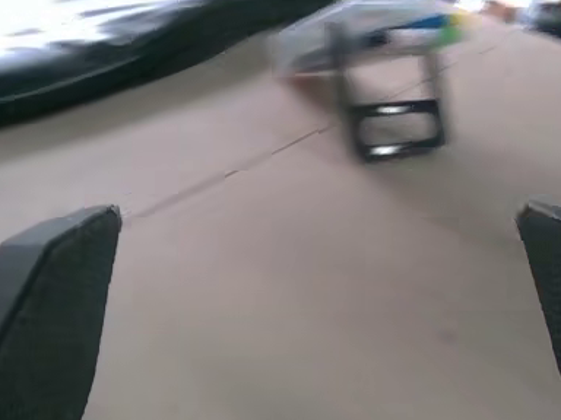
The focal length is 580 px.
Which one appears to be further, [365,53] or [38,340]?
[365,53]

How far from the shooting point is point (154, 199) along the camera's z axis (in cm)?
30.9

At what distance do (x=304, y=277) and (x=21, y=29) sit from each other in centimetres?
25.7

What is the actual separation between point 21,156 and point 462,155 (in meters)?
0.283

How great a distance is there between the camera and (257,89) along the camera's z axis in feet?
1.435

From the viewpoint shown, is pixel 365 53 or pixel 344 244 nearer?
pixel 344 244

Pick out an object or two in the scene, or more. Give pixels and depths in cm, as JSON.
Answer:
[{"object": "pen holder", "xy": [382, 41], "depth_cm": 35.0}]

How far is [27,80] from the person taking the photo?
32.7 cm

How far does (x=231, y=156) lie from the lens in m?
0.357

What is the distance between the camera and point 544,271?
95 millimetres

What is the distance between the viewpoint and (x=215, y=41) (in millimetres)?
456

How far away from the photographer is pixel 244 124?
39.2 centimetres

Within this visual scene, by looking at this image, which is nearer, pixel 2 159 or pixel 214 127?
pixel 2 159

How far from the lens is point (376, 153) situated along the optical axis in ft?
1.240

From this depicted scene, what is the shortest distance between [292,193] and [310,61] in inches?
5.16

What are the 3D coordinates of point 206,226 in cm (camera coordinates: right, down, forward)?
(-3.8, 0.9, 29.8)

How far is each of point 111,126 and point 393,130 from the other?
0.188 meters

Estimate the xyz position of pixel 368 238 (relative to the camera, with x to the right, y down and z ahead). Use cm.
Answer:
(4.7, 1.6, 31.3)
